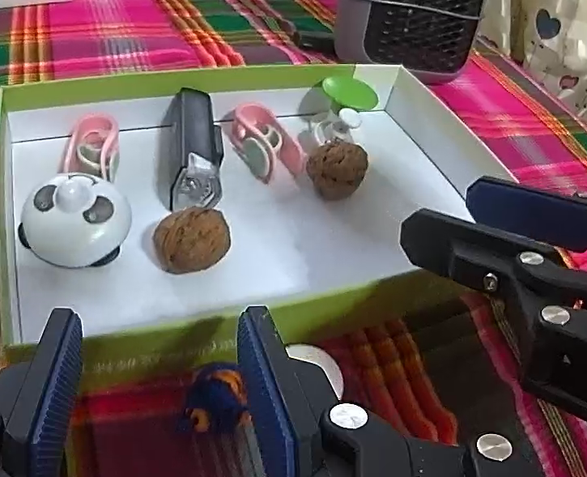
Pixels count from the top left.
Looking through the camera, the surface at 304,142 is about 279 millimeters away.
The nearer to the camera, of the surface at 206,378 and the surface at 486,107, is the surface at 206,378.
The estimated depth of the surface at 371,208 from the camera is 253 millimeters.
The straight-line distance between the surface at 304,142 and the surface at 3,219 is 172 millimeters.
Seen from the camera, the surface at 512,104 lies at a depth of 401 millimeters.
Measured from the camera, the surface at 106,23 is 339 millimeters away.
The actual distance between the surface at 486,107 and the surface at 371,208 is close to 197 millimeters.
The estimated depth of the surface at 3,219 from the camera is 153 millimeters.
